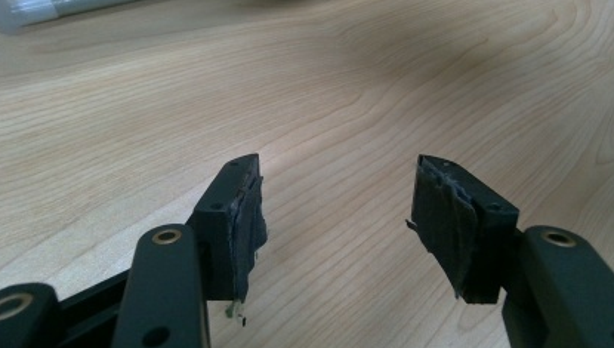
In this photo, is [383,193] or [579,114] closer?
[383,193]

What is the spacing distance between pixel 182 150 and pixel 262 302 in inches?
3.11

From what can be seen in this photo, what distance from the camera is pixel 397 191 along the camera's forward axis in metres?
0.175

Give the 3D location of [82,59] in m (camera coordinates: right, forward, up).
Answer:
(-0.113, 0.160, 0.057)

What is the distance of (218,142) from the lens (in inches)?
6.29

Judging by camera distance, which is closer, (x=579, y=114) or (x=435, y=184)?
(x=435, y=184)

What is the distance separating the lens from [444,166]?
9.1 cm

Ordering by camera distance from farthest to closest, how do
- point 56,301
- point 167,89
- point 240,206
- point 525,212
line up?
point 525,212 > point 167,89 > point 240,206 > point 56,301

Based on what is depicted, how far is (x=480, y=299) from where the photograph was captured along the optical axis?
0.250 feet

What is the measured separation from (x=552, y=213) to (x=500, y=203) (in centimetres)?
17.2

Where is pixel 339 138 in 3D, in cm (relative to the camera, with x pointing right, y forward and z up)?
(1.8, 18.2, 2.0)

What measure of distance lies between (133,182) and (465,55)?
0.252 m

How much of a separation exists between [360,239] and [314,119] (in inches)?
2.83

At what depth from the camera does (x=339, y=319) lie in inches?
5.36

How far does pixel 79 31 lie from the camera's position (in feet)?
0.552

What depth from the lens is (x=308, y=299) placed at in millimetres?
136

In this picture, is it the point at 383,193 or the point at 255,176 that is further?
the point at 383,193

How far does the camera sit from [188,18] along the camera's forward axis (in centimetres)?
19.3

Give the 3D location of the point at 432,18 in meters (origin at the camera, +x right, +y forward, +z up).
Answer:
(0.105, 0.268, 0.130)

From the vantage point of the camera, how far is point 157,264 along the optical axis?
61mm

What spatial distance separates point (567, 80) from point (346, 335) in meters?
0.298

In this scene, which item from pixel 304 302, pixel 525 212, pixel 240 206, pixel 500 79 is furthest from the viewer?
pixel 500 79

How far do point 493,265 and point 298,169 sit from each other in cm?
10.6
